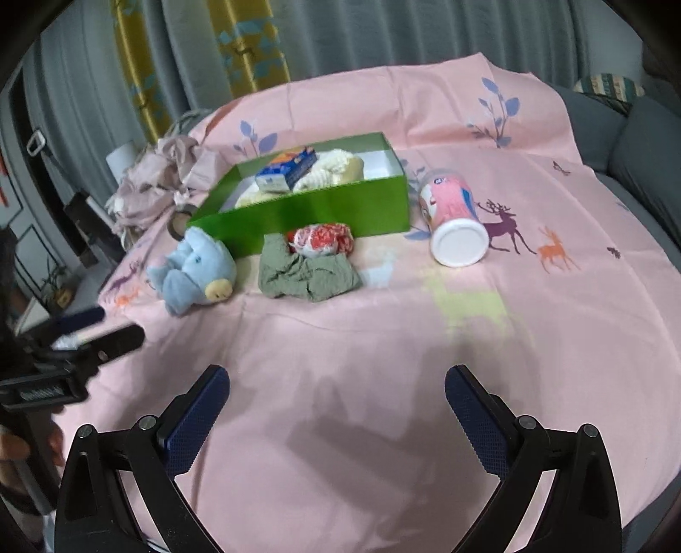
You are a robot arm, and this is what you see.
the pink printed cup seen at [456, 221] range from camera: 0.202 m
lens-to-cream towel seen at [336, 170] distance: 0.298 m
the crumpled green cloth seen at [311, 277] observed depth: 0.230 m
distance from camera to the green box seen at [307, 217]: 0.275 m
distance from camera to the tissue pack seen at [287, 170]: 0.279 m
